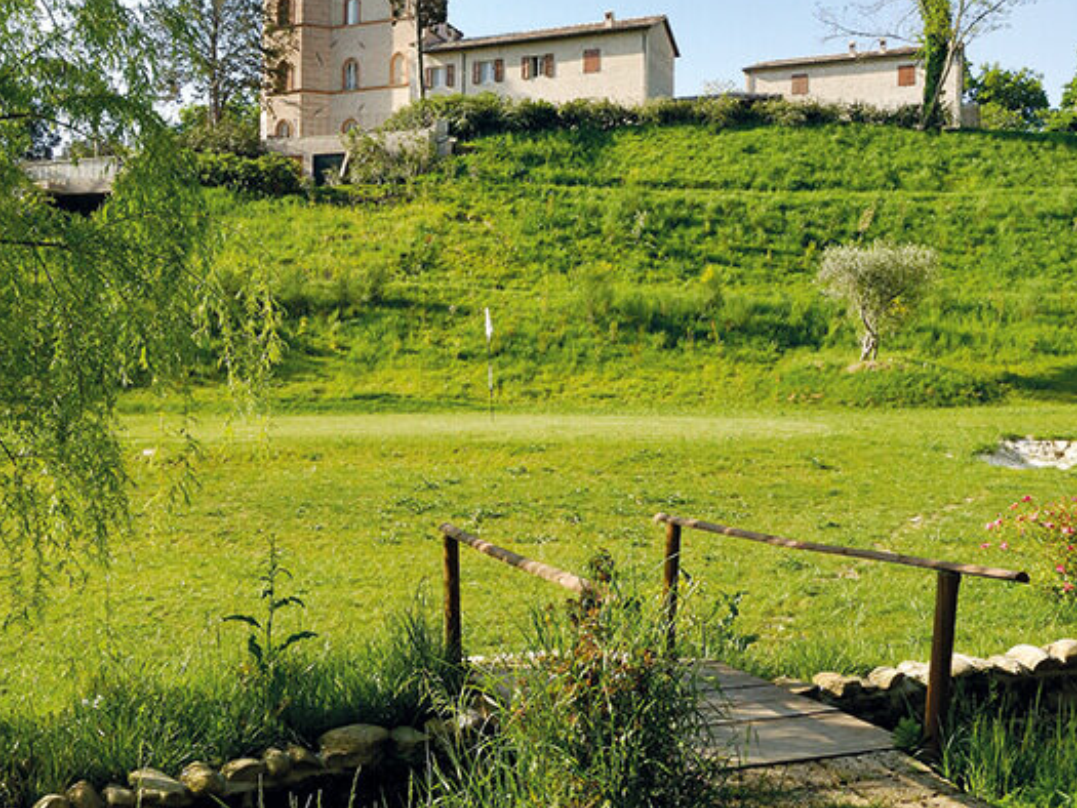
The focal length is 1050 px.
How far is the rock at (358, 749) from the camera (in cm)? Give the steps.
Edge pixels: (318, 752), (389, 737)
Physical size ≈ 38.5 cm
Apparent size = √((389 − 318)² + (752 − 737)²) = 73 px
Distance from the camera = focal length × physical size / apparent size = 1050 × 38.5 / 73 = 553.8 cm
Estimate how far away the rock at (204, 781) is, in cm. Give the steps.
Edge pixels: (179, 780), (224, 780)
Physical size ≈ 22.3 cm
Apparent size = 224 − 179 = 45 px
Distance from the camera = focal length × physical size / apparent size = 1050 × 22.3 / 45 = 520.3 cm
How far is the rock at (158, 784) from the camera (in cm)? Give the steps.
Edge pixels: (128, 784), (188, 792)
Physical size ≈ 30.0 cm
Apparent size = √((188 − 128)² + (792 − 784)²) = 61 px
Distance from the camera = focal length × physical size / apparent size = 1050 × 30.0 / 61 = 516.4 cm
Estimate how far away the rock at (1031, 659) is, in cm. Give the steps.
Edge pixels: (1014, 645), (1053, 672)
Physical size ≈ 27.8 cm
Apparent size = √((1053 − 1014)² + (672 − 645)²) = 47 px
Distance from the camera = focal length × physical size / apparent size = 1050 × 27.8 / 47 = 621.1 cm
